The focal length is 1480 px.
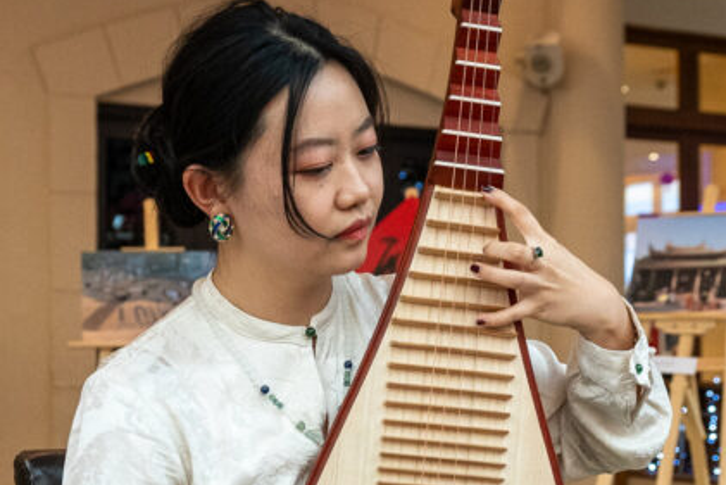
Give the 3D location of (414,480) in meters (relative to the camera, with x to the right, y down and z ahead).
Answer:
(0.04, 0.20, 1.24)

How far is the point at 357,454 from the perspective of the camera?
1.24m

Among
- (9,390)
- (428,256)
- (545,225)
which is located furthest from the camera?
(545,225)

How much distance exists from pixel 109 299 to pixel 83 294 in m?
0.10

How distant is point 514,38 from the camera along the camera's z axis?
7700 mm

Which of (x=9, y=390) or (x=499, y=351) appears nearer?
(x=499, y=351)

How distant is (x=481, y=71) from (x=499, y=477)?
1.13 feet

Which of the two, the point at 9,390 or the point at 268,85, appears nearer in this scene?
the point at 268,85

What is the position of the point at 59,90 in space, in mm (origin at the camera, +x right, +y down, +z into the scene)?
(-1309, -651, 6449)

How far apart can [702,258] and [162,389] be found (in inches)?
140

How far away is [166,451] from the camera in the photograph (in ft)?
4.14

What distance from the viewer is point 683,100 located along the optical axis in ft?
33.0

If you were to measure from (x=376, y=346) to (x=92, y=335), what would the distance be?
3.90m

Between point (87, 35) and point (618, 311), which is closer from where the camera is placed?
point (618, 311)

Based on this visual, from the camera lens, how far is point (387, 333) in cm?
124

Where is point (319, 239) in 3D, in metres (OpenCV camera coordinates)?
(-0.04, 0.00, 1.35)

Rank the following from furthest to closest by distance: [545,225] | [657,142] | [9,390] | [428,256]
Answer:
[657,142]
[545,225]
[9,390]
[428,256]

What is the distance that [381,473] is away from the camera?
1238 millimetres

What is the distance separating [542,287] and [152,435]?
36 centimetres

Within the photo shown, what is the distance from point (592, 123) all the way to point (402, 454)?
20.9ft

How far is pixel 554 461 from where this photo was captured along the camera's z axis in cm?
128

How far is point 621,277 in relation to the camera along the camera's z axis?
785 cm

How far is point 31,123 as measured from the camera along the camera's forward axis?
21.0 feet
